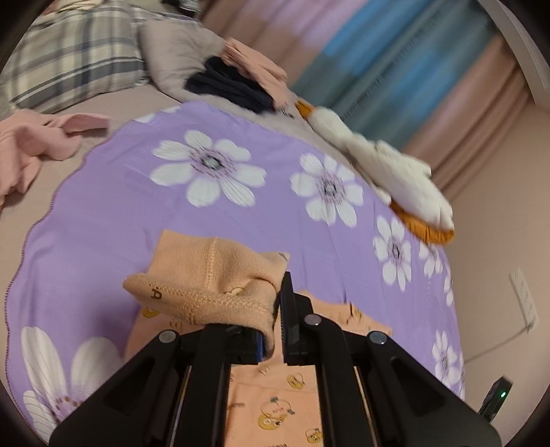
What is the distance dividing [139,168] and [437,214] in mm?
928

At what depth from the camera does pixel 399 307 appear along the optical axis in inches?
18.21

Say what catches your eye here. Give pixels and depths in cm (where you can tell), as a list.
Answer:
- plaid pillow (69, 58)
- garment (275, 405): 18.3 cm

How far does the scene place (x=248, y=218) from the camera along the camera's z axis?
0.374m

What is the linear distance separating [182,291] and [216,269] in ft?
0.075

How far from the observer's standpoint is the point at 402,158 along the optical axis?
0.642 metres

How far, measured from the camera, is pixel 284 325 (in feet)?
0.245

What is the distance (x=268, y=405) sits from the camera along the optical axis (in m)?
0.180

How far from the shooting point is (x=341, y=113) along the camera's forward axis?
1155 mm

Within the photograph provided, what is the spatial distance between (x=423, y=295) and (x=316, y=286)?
524 mm

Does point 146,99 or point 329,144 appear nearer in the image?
point 146,99

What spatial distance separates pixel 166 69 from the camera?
44.9 centimetres

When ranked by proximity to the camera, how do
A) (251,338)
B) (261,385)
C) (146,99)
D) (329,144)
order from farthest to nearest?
1. (329,144)
2. (146,99)
3. (261,385)
4. (251,338)

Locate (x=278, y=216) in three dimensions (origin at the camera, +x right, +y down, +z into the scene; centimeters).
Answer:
(0.6, -1.6, 42.5)

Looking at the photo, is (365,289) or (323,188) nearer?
(365,289)

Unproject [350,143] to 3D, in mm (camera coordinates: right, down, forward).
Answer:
(299, -324, 765)

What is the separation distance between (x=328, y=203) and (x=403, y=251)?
0.342 meters

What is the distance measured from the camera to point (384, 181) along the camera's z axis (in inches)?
27.63
